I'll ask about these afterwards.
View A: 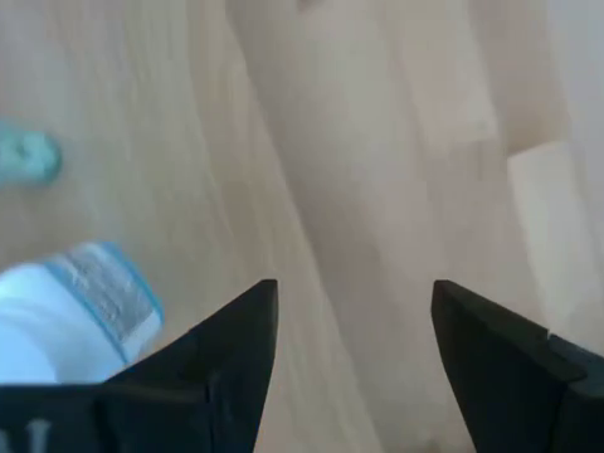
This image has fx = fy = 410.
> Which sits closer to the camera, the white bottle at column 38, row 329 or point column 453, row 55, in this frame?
The white bottle at column 38, row 329
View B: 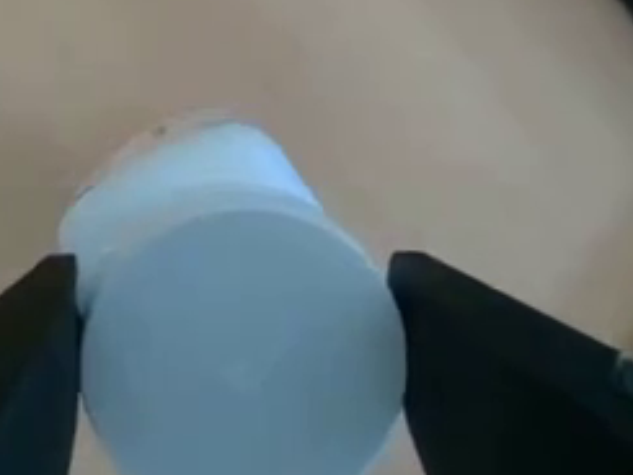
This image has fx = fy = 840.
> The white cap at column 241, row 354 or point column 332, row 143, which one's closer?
The white cap at column 241, row 354
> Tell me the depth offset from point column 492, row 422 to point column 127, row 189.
2.7 centimetres
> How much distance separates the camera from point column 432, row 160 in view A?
23.7 centimetres
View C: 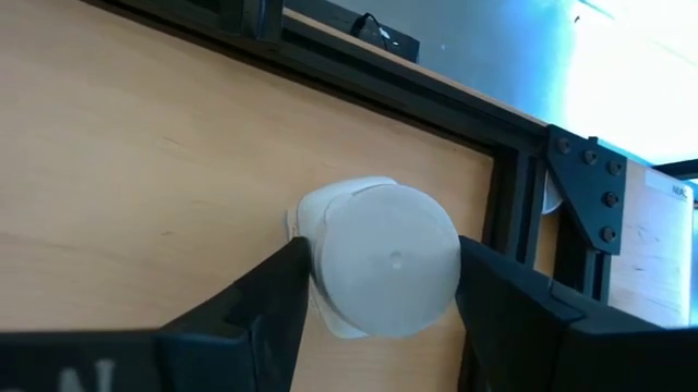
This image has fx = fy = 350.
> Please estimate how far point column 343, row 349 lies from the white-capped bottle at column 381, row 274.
8.8 centimetres
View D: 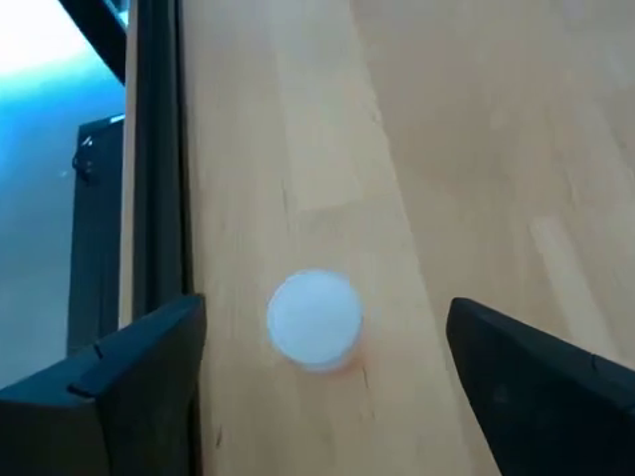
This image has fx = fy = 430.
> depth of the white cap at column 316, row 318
11.7 centimetres
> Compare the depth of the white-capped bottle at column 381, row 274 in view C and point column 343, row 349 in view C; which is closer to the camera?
The white-capped bottle at column 381, row 274 in view C
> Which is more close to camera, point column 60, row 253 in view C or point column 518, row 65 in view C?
Point column 60, row 253 in view C
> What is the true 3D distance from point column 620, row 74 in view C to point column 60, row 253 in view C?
194.2 centimetres
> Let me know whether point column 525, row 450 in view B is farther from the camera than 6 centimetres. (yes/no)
Yes
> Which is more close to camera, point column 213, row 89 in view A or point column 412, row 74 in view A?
Point column 213, row 89 in view A
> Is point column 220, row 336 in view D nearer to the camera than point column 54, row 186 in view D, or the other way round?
Point column 220, row 336 in view D
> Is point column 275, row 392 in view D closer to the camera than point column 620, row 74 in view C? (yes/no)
Yes
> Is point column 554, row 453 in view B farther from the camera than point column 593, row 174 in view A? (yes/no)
No
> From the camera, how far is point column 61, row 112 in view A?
17.8 centimetres
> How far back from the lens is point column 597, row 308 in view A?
25.7 centimetres
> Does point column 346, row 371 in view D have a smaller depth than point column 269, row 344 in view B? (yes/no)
No
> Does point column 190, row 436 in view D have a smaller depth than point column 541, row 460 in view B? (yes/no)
No
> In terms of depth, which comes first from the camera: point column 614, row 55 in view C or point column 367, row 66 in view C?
Point column 367, row 66 in view C
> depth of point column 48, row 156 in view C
14.0 centimetres
